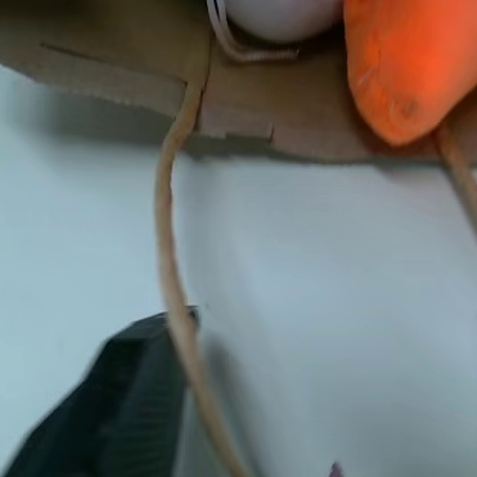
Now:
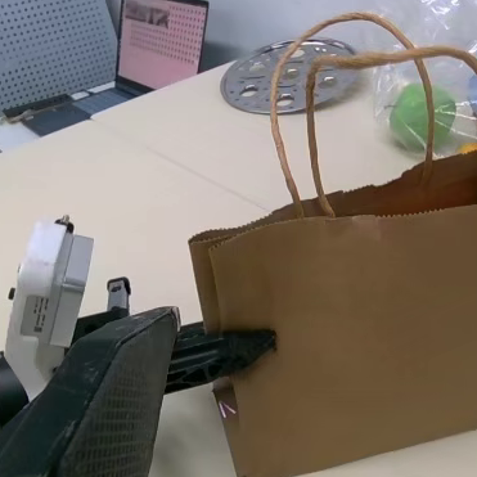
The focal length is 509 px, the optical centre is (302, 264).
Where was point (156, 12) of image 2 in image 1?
out of view
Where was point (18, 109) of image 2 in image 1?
out of view
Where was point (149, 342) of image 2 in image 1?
on the gripper
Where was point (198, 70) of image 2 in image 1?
out of view
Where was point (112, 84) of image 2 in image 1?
out of view
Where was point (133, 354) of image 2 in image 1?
on the gripper
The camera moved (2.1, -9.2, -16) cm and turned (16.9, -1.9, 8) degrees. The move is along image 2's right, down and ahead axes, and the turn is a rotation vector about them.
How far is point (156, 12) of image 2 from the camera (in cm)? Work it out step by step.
Match in image 1: out of view, so can't triangulate
Depth by eye ≈ 106.9 cm
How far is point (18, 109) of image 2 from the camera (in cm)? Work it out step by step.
Match in image 1: out of view, so can't triangulate
Depth by eye ≈ 109.2 cm
